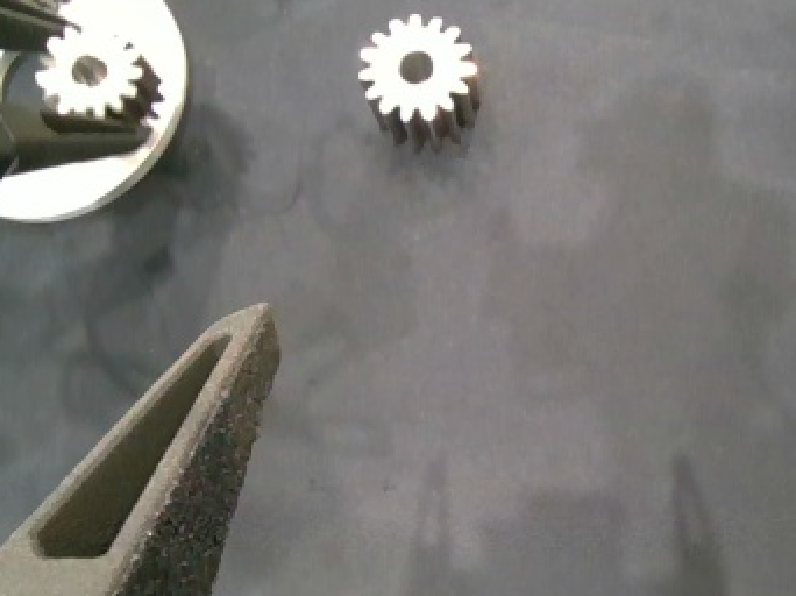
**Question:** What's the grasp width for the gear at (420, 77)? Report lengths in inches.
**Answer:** To grasp the gear at (420, 77), the gripper must open about 1.9 in.

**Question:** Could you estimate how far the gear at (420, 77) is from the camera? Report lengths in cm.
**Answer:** Seen from the camera, the gear at (420, 77) lies at a depth of 33.5 cm.

